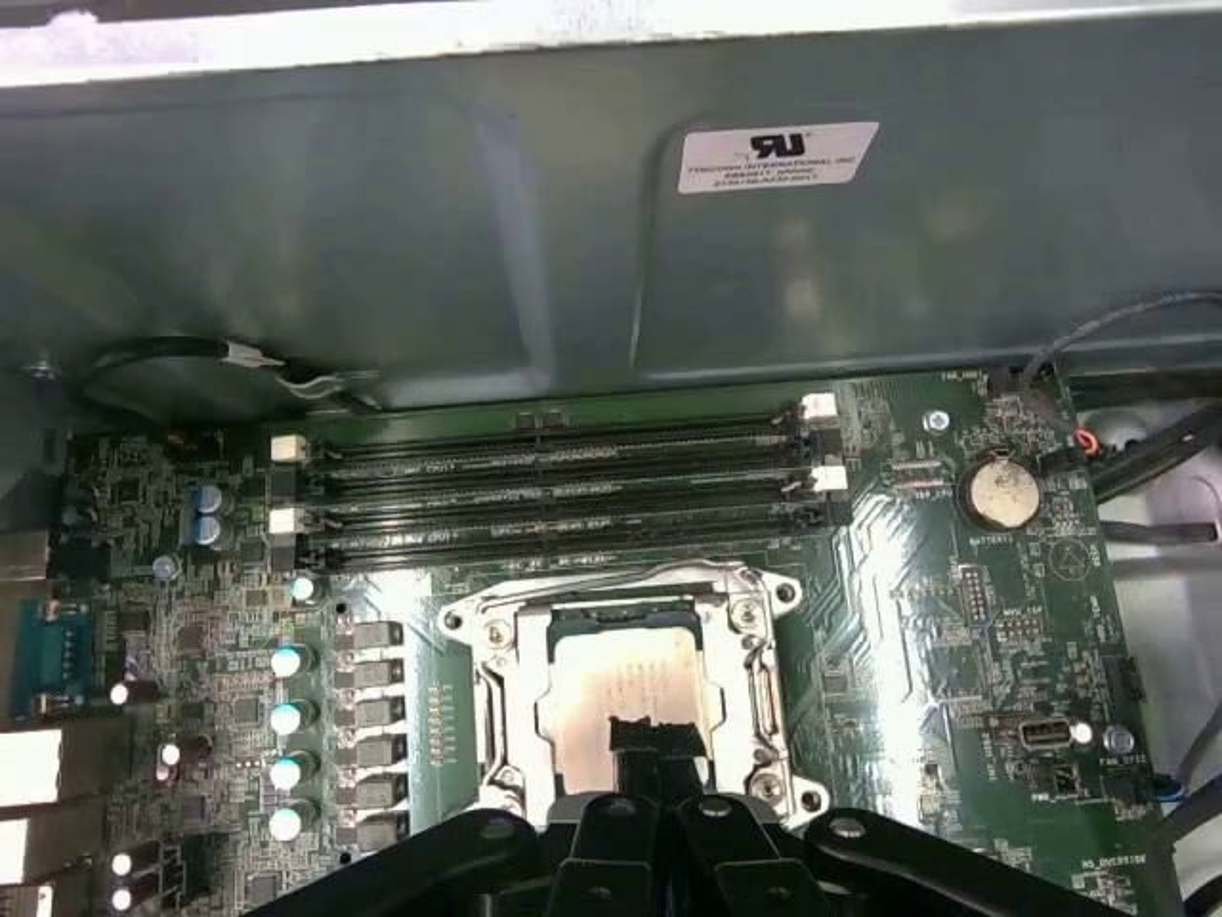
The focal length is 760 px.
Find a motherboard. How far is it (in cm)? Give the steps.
Location: (277, 597)
Endpoints: (15, 646), (1123, 641)
Apparent span = sqrt((1123 - 15)^2 + (646 - 641)^2) = 1108 px
True span ≈ 31.1 cm
Distance = focal length * true span / apparent span = 760 * 31.1 / 1108 = 21.3 cm
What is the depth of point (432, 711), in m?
0.211
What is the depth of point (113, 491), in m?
0.224
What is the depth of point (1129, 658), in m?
0.210
